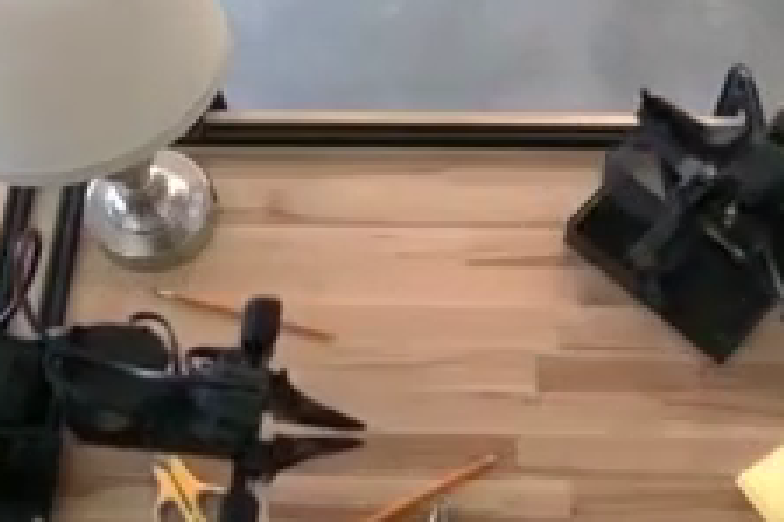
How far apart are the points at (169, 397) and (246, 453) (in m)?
0.071
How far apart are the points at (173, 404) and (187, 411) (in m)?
0.011
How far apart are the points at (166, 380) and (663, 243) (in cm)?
39.1
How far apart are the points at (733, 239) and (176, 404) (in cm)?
45.4
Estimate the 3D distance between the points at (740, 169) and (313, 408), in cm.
36.9
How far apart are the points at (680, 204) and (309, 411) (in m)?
0.339
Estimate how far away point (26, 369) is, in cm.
79.4
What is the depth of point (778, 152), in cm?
84.0
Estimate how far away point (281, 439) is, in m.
0.819
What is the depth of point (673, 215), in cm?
87.4
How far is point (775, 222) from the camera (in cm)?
88.6
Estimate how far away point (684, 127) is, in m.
0.910
